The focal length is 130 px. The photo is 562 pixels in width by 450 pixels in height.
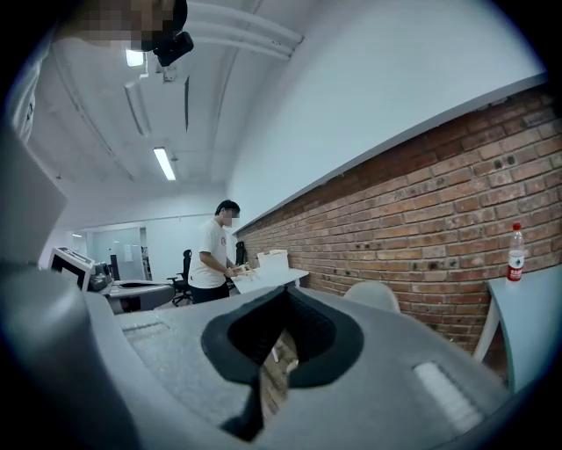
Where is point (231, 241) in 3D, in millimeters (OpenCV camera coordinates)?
(-1497, 585, 3610)

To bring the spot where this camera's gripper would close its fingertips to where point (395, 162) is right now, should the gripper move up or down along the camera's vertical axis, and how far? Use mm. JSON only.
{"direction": "up", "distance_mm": 346}

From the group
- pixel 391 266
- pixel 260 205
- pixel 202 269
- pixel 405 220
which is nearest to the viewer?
pixel 405 220

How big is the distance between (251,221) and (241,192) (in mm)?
665

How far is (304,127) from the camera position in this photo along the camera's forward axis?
32.43 inches

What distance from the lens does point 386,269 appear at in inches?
23.46

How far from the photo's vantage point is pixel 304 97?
762 mm

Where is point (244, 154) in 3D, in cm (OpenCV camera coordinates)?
(-63.8, -108.2, 197.6)

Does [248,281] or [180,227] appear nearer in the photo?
[248,281]

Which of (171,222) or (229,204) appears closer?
(229,204)

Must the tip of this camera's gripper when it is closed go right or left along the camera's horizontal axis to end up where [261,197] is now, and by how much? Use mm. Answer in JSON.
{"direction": "left", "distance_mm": 264}

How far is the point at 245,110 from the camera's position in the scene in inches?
64.99

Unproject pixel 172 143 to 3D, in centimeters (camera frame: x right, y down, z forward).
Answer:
(-211.4, -146.5, 186.5)

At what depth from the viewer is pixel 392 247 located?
569 millimetres

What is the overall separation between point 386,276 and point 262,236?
5.635ft

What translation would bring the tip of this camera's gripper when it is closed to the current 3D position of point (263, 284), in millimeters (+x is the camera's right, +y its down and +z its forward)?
(-159, 478, 931)

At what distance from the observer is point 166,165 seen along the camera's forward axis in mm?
2116

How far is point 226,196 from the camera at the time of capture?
3666 millimetres

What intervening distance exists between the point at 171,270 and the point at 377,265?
4.350 metres

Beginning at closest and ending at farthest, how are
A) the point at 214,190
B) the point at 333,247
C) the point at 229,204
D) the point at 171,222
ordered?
the point at 333,247 < the point at 229,204 < the point at 171,222 < the point at 214,190

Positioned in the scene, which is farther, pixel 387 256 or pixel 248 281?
pixel 248 281

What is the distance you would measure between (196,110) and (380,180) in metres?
2.451

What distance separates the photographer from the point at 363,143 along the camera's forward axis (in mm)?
518

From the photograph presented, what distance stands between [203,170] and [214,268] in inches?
118.50

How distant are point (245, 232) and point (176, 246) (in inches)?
85.26

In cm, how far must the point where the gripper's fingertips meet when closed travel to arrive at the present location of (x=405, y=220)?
72.3

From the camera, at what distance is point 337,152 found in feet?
2.131
